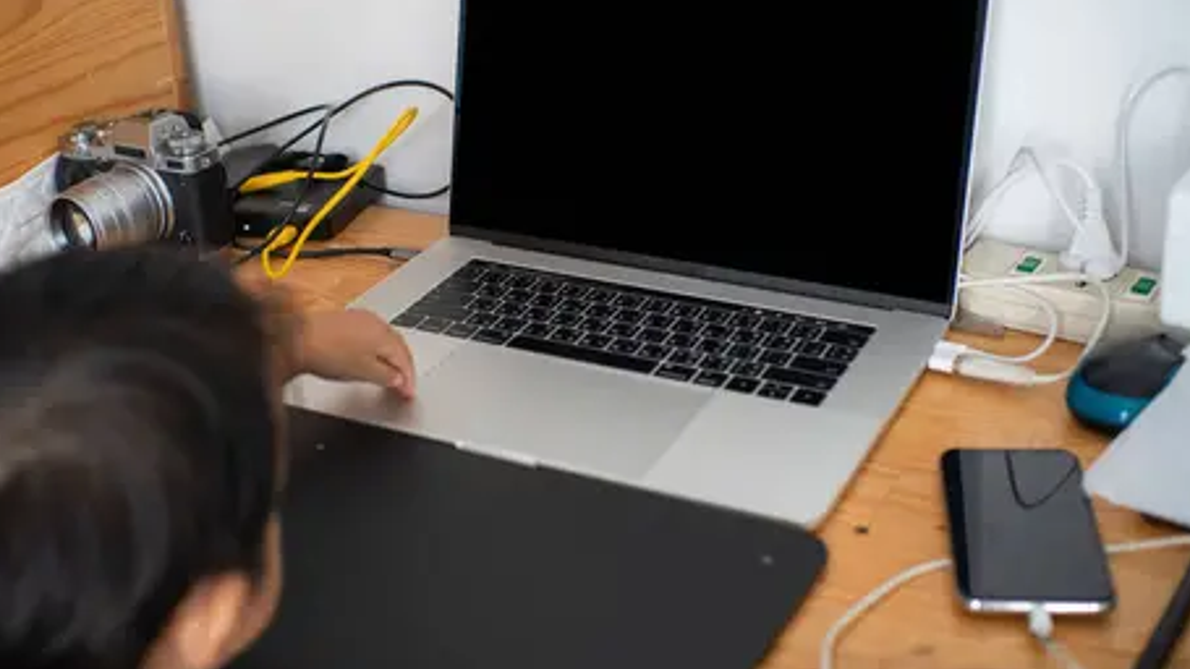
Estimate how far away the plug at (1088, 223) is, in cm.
99.6
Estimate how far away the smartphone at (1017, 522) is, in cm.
77.8
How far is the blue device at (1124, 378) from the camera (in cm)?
88.0
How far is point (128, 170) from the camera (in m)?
1.150
